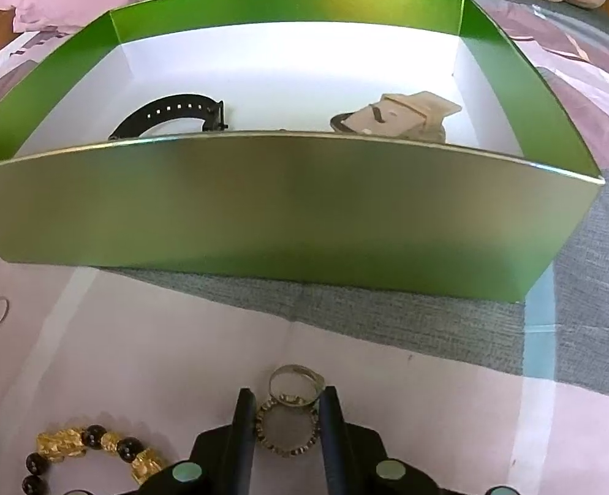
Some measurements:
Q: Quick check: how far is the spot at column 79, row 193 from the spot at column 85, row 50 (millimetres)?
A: 180 millimetres
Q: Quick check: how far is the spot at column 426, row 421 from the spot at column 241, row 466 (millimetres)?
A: 68 millimetres
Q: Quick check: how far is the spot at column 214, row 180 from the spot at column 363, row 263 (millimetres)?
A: 59 millimetres
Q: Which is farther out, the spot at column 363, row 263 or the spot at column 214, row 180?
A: the spot at column 363, row 263
